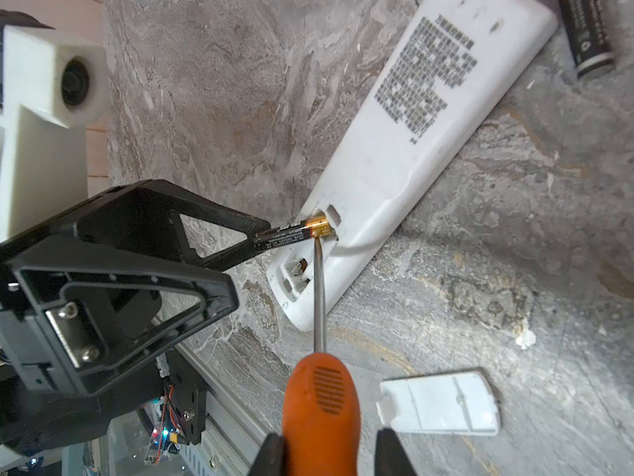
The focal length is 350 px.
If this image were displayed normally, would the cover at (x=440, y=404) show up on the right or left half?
right
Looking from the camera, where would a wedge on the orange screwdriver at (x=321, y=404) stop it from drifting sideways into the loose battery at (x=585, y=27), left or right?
right
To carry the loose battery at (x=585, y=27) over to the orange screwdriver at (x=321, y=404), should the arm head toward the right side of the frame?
no
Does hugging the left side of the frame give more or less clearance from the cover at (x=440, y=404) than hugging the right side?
more
